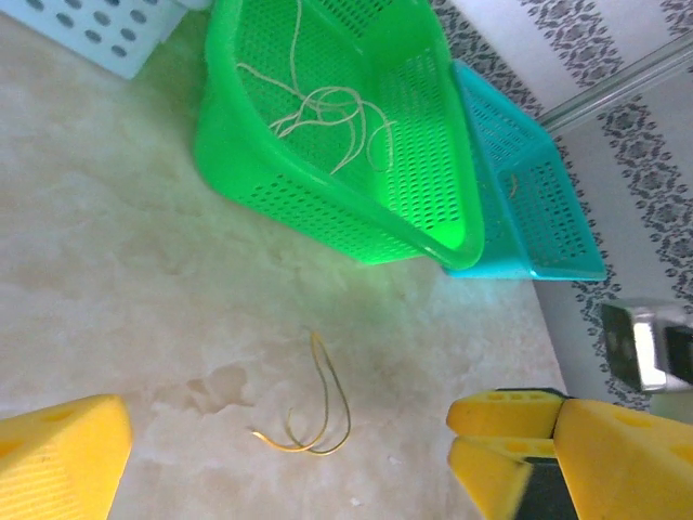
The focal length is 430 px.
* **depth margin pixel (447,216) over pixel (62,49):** 12.8 centimeters.
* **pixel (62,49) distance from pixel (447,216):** 31.0 centimeters.
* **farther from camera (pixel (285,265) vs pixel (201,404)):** Pixel (285,265).
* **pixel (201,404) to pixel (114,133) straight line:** 17.4 centimeters.
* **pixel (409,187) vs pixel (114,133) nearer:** Pixel (114,133).
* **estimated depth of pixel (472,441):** 19.3 centimeters.
